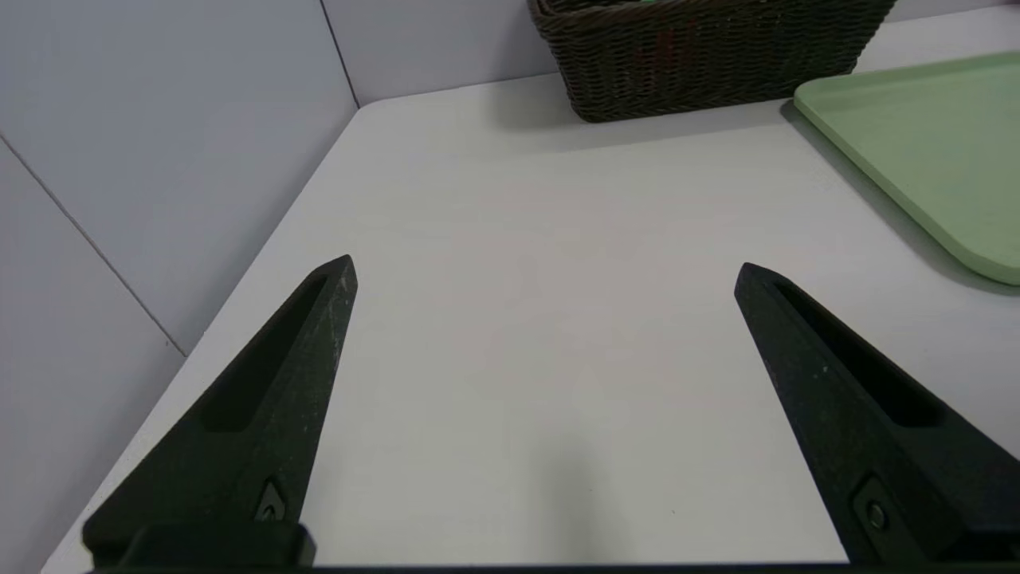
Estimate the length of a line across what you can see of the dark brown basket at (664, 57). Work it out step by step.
True size ~ 24.4 cm
Edges: (557, 60), (856, 60)
Apparent size = 856 - 557 = 299 px
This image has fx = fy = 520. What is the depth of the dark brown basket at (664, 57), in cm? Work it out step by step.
Distance = focal length * true size / apparent size = 520 * 24.4 / 299 = 42.4 cm
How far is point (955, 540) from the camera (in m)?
0.062
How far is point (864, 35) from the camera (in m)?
0.396
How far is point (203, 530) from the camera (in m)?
0.059
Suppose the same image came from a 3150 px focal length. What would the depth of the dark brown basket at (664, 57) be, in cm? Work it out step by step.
Distance = focal length * true size / apparent size = 3150 * 24.4 / 299 = 257.1 cm
